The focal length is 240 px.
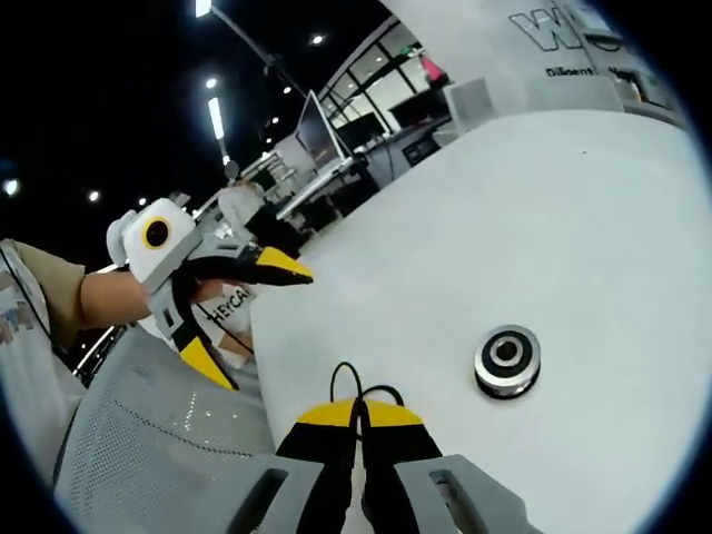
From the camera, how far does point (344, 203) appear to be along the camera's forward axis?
2294 mm

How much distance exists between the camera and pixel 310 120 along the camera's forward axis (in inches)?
23.30

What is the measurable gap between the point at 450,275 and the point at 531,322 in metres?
0.097

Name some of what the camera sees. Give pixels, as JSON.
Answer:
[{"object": "ring", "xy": [334, 376]}]

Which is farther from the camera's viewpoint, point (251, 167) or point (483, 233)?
point (251, 167)

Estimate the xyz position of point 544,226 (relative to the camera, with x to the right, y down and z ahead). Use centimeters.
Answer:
(18.9, -5.9, 17.9)

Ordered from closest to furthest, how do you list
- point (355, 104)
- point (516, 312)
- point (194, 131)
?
point (516, 312)
point (194, 131)
point (355, 104)

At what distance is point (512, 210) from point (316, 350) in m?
0.279

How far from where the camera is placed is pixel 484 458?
87mm

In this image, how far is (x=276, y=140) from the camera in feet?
12.966

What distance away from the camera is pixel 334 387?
0.190 m

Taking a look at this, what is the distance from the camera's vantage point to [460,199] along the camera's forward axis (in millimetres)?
318

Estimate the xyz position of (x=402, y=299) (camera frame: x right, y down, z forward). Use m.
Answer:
(0.043, 0.016, 0.229)

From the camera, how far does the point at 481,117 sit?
3.934 feet

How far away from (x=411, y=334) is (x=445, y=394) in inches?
2.56

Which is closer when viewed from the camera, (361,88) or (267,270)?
(267,270)

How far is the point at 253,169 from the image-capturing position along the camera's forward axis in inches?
157.95

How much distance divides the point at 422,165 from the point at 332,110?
402.3 centimetres
